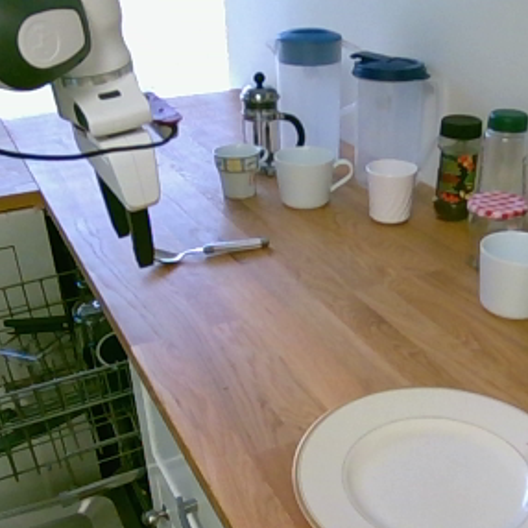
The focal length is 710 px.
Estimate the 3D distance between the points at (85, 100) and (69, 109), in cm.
2.6
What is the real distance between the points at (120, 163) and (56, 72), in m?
0.099
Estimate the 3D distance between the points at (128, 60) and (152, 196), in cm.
13.7
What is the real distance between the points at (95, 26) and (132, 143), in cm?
10.9
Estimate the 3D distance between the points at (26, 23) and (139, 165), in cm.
15.7
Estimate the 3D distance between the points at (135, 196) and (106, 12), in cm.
17.2
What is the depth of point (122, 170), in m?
0.709
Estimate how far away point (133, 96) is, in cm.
71.1
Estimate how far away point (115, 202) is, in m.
0.866
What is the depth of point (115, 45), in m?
0.704
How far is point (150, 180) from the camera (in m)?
0.726
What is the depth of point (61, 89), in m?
0.710
